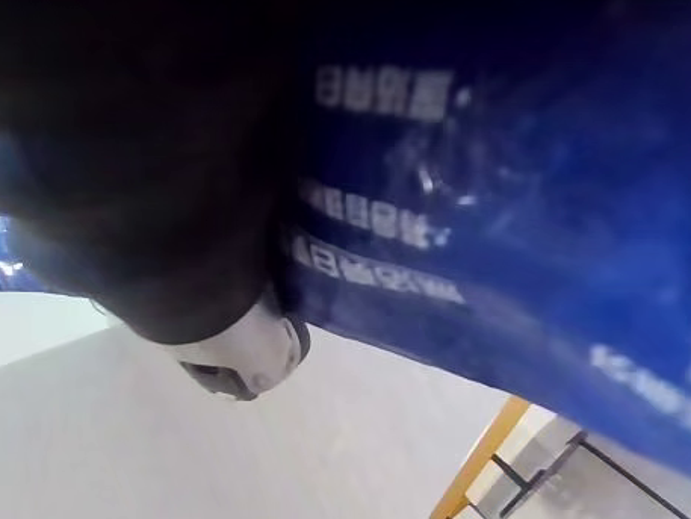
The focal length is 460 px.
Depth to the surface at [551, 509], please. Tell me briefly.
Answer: It's 48.4 cm away.
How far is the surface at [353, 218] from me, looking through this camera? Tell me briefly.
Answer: The surface at [353, 218] sits about 7.4 cm away.
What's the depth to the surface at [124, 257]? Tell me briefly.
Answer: It's about 7.0 cm away.
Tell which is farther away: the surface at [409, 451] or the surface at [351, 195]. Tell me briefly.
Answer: the surface at [409, 451]
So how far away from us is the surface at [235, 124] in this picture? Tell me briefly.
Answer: Approximately 6.7 cm.
